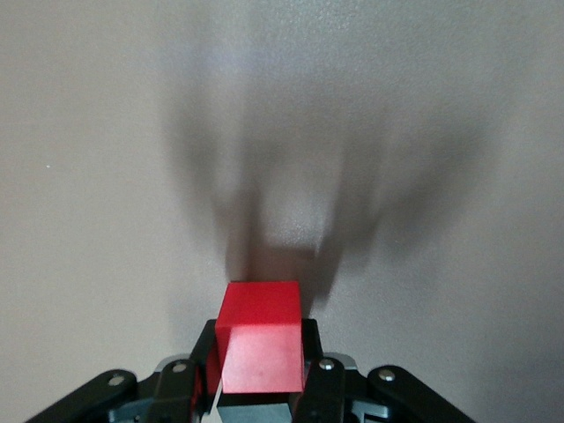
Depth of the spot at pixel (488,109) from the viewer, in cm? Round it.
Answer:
13 cm
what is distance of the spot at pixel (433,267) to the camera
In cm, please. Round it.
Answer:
16 cm
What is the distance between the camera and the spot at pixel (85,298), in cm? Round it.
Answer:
19 cm
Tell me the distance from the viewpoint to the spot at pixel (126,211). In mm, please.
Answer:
164 mm
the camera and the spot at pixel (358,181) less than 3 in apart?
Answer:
nope
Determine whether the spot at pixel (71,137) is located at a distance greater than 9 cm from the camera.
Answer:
yep
